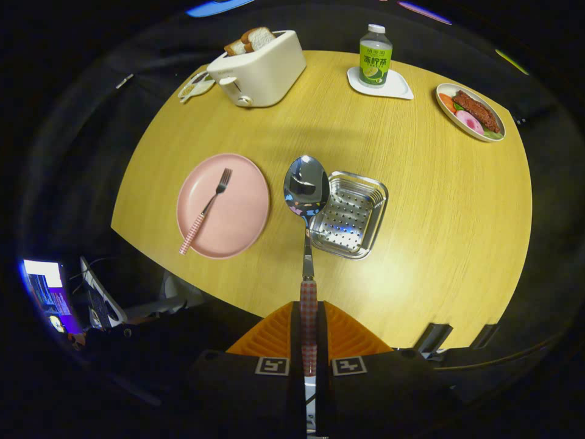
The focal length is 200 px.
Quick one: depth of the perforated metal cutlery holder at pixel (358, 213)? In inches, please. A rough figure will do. 12 in
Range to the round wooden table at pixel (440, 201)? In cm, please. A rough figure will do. 27 cm
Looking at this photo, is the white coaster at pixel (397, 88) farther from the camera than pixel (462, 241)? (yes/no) yes
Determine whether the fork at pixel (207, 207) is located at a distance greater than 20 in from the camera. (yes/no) no
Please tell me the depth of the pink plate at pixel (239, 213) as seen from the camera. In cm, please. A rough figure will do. 36 cm
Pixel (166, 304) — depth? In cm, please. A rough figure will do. 102 cm
